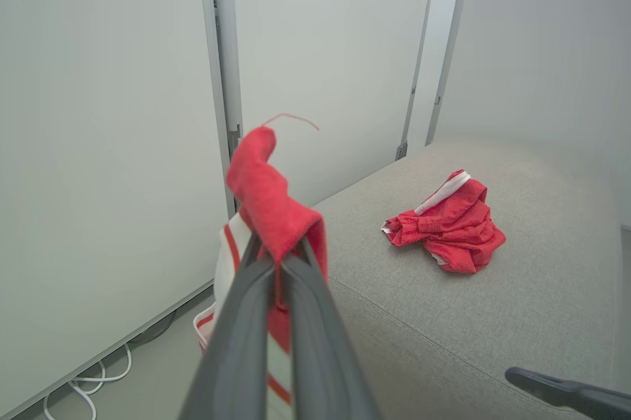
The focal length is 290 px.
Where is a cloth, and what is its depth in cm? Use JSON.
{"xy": [450, 223], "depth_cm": 43.8}
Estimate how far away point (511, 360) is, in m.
0.327
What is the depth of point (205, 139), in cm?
66.6
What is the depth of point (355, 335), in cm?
43.4
